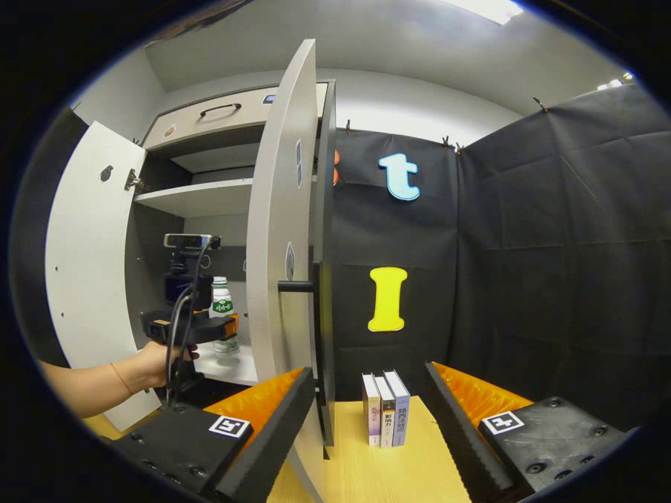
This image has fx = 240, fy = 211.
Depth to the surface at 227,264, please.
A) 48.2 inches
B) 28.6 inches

B) 28.6 inches

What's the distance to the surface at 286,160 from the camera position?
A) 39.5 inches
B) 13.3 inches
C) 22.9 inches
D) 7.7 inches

D) 7.7 inches

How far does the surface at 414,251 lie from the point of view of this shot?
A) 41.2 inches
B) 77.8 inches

A) 41.2 inches

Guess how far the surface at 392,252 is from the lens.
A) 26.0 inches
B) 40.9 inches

B) 40.9 inches

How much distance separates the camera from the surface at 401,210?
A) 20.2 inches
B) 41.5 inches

B) 41.5 inches

